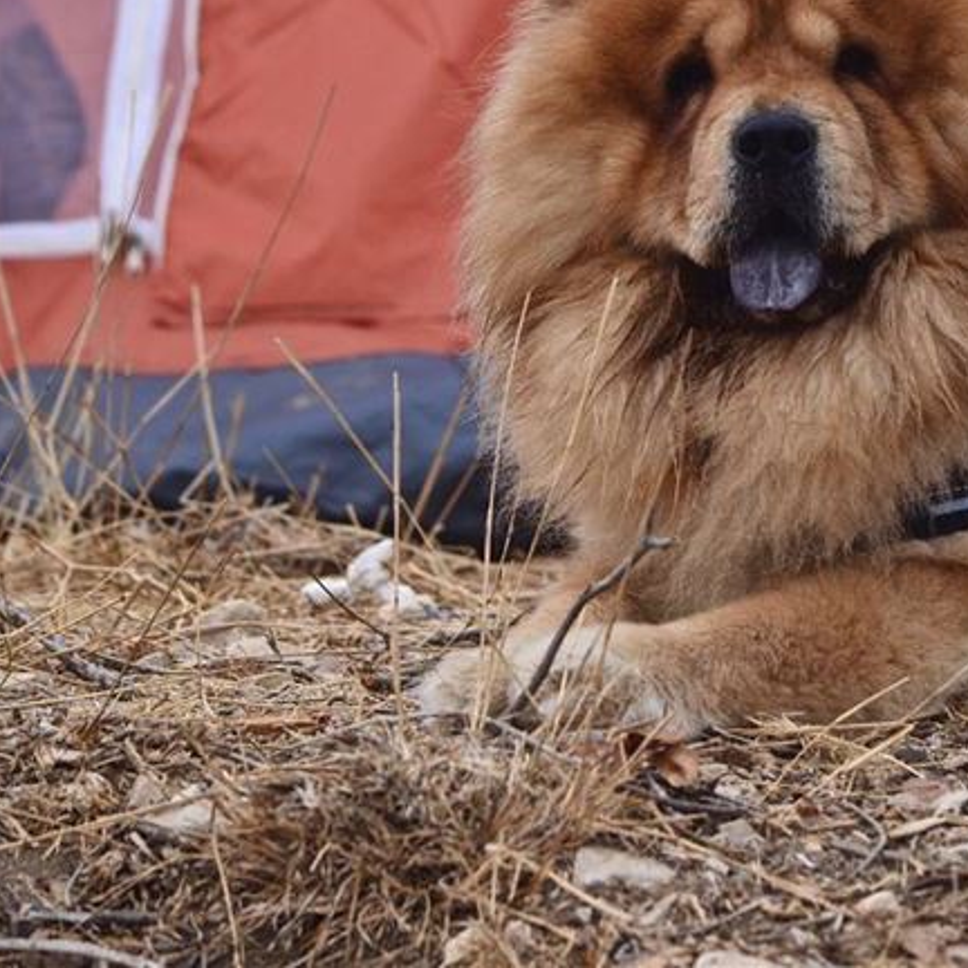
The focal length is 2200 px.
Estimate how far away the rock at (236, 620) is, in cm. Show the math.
Edge pixels: (194, 626), (268, 616)
Real size ≈ 10.8 cm
Size in pixels = sqrt((268 - 194)^2 + (626 - 616)^2) = 75 px
Depth = focal length * real size / size in pixels = 2200 * 10.8 / 75 = 316.8 cm
